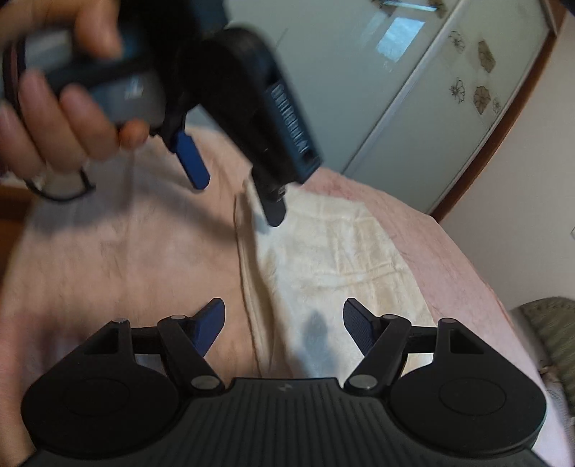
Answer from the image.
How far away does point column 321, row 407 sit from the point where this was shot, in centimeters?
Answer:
5.0 cm
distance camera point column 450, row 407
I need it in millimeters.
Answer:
44 mm
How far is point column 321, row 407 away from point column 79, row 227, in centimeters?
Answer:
19.8 cm
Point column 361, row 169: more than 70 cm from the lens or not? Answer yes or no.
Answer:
yes
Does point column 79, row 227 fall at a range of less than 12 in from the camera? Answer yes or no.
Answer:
yes
